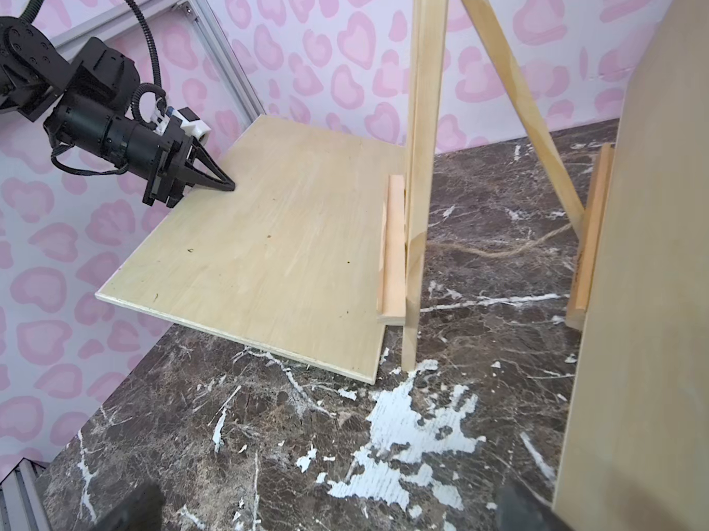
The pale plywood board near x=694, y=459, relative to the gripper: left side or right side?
Right
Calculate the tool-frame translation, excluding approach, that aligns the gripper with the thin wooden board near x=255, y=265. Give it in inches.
Left 3.4 in, down 2.3 in
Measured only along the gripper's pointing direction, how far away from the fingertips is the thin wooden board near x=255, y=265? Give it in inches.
Approximately 12.6 in
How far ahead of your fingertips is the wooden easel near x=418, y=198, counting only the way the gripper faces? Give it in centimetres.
Approximately 17.4 cm
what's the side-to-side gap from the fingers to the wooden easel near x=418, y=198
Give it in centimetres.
Right 5.9 cm
